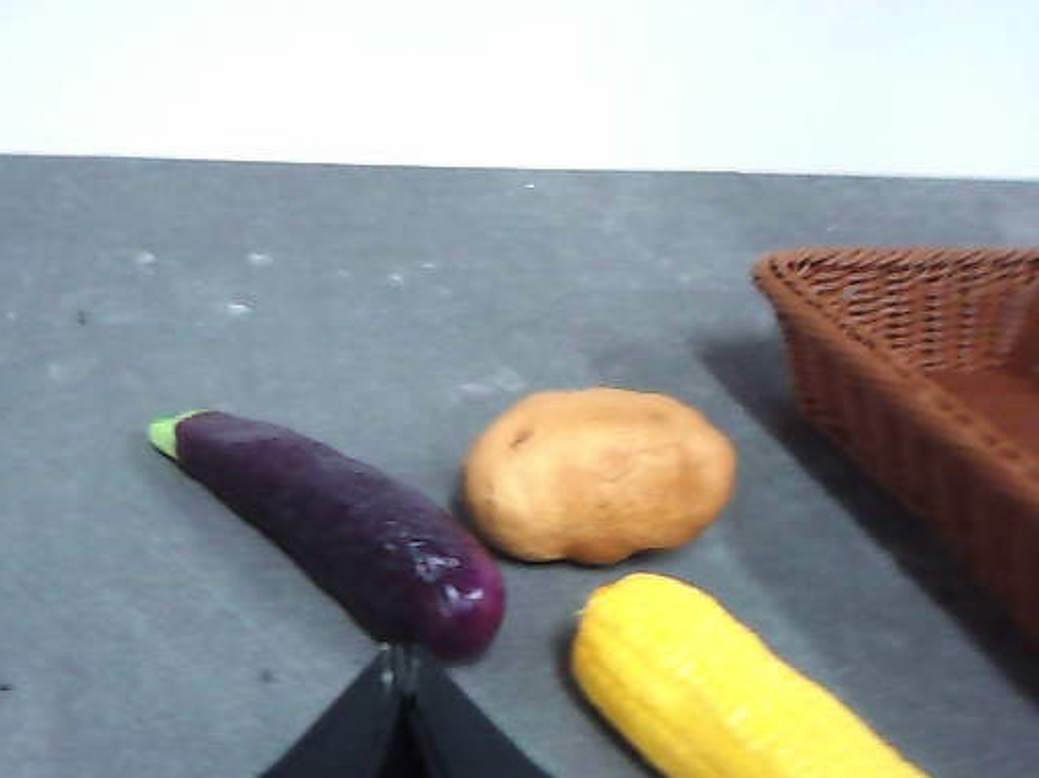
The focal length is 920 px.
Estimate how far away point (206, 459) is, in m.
0.34
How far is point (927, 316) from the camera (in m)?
0.47
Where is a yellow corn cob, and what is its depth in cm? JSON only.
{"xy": [785, 744], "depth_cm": 22.4}
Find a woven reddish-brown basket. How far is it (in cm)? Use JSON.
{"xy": [930, 390], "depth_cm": 33.3}
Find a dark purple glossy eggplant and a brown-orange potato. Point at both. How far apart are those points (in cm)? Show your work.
Dark purple glossy eggplant: at (339, 526), depth ≈ 28.9 cm
Brown-orange potato: at (599, 471), depth ≈ 30.7 cm
Gap in the image plane ≈ 8.7 cm
Depth gap = 30.7 - 28.9 = 1.8 cm
Straight-line distance = sqrt(gap in the image plane^2 + depth gap^2) = sqrt(8.7^2 + 1.8^2) = 8.9 cm
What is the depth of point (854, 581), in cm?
34.3
